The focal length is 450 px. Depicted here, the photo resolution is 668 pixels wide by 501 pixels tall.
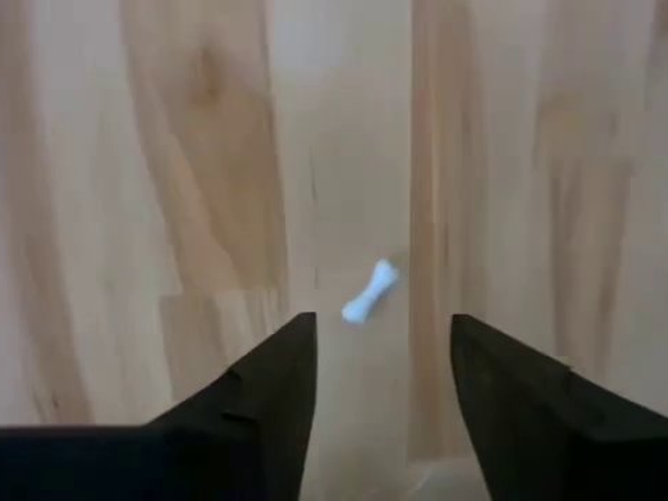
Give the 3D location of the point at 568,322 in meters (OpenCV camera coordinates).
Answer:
(0.098, 0.030, 0.184)

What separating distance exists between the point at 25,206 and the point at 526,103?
0.542 ft

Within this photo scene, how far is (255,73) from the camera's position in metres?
0.138

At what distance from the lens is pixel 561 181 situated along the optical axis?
166 millimetres

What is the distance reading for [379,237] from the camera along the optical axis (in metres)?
0.159

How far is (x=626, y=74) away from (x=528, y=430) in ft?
0.491

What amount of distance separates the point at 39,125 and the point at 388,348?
13.5 centimetres

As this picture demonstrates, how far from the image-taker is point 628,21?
15.5 cm

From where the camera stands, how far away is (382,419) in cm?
18.0

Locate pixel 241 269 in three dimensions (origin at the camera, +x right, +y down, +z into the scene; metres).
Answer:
(-0.031, 0.006, 0.153)

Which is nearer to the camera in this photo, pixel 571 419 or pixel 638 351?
pixel 571 419

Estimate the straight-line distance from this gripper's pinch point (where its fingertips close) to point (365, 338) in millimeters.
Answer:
61

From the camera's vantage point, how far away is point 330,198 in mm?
152

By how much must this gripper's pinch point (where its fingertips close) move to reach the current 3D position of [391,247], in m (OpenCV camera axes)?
(0.008, -0.021, 0.052)

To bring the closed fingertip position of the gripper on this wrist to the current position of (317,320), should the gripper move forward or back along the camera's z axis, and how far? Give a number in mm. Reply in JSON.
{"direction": "forward", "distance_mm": 54}

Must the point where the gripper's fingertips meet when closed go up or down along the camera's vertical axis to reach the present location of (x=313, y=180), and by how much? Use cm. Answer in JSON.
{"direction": "up", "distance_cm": 4.3}

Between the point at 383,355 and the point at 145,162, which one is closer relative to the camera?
the point at 145,162

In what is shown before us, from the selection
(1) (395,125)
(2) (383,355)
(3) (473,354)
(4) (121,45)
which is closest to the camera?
(3) (473,354)

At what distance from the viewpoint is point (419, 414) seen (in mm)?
183

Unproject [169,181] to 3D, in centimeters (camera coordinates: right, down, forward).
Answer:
(-5.1, -2.1, 14.2)

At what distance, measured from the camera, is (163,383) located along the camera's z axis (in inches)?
6.24

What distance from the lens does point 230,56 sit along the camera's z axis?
0.444 feet

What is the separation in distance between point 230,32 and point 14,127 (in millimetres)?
67

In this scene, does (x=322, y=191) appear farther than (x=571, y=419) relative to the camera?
Yes

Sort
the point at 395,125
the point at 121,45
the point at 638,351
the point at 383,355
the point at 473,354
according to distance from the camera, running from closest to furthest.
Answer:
the point at 473,354 < the point at 121,45 < the point at 395,125 < the point at 383,355 < the point at 638,351

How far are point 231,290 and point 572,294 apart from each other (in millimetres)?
135

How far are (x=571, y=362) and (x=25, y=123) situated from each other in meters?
0.217
